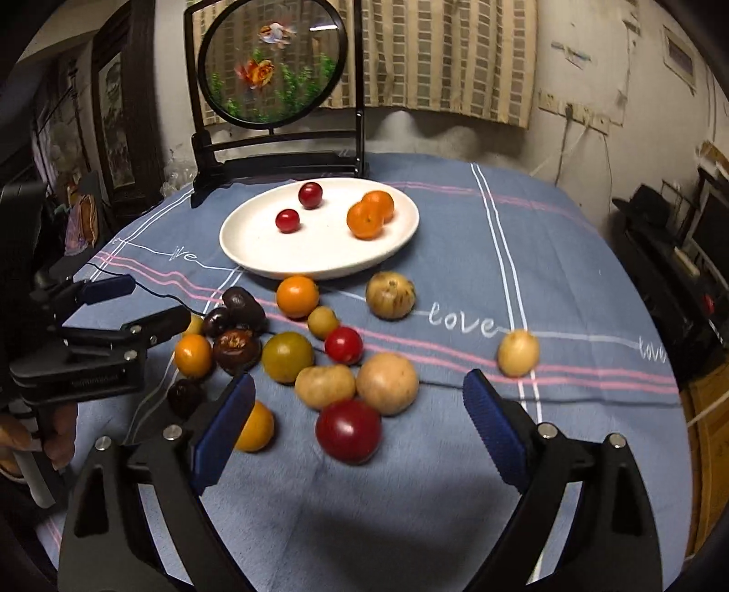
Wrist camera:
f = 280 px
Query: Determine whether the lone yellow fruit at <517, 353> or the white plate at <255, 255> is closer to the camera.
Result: I'd say the lone yellow fruit.
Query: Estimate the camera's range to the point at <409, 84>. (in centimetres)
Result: Looks like 75.2 cm.
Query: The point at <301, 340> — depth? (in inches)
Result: Maybe 7.9 in.
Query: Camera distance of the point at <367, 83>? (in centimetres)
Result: It's 75.9 cm away.
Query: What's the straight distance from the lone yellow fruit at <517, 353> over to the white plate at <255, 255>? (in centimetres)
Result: Somewhere around 29.8 cm.
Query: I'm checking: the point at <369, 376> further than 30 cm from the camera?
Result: Nope.
